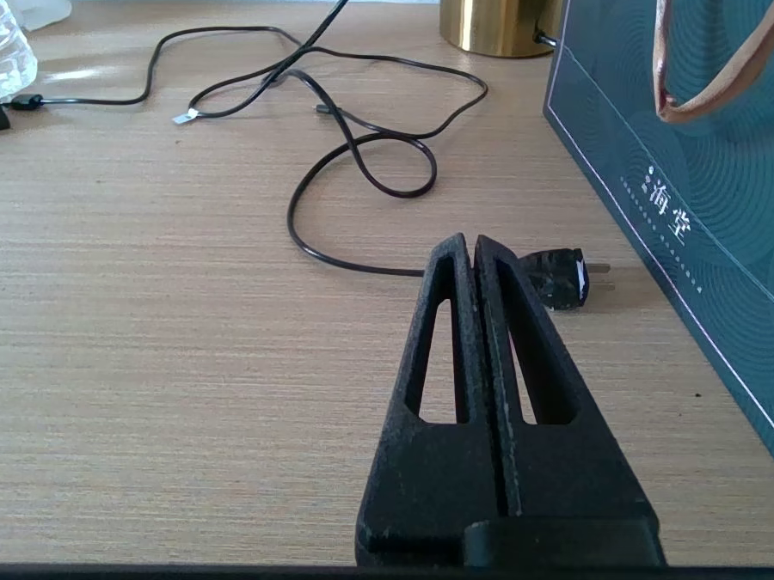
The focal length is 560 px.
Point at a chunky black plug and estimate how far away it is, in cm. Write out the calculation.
Location: (561, 278)
Endpoints: (550, 249), (566, 310)
Apparent size = √((566 - 550)² + (310 - 249)²) = 63 px
Physical size ≈ 3.2 cm
Distance = focal length · physical size / apparent size = 560 · 3.2 / 63 = 28.4 cm
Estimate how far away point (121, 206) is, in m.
0.344
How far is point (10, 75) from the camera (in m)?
0.418
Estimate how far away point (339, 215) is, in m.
0.339
